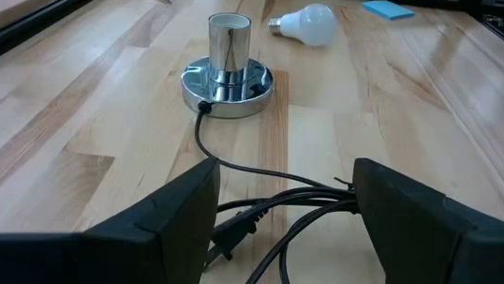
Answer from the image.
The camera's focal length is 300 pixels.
To line the gripper up with the lightbulb, it should move 0.054m to the right and 0.034m up.
The approach depth from the fingertips to the lightbulb is about 0.334m.
The approach-axis offset between the TCP and the round shiny silver socket at pixel (237, 100) is 0.181m.
Relative to the jaws, the side-to-side position of the round shiny silver socket at pixel (237, 100) is 0.032m to the left.
